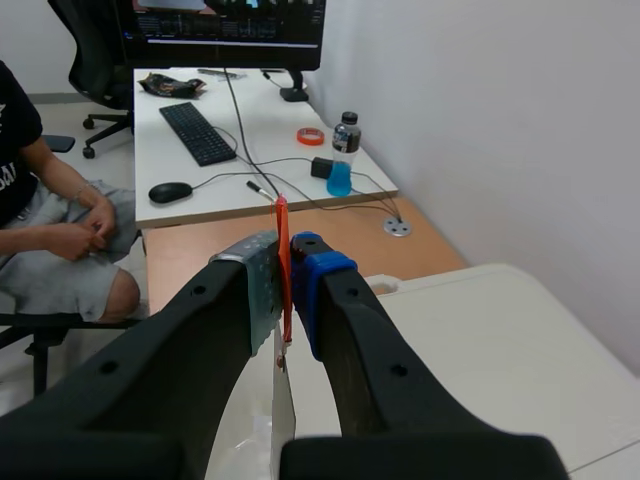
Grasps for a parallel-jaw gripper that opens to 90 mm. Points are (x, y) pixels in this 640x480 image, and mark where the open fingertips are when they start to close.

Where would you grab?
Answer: [[253, 425], [306, 409]]

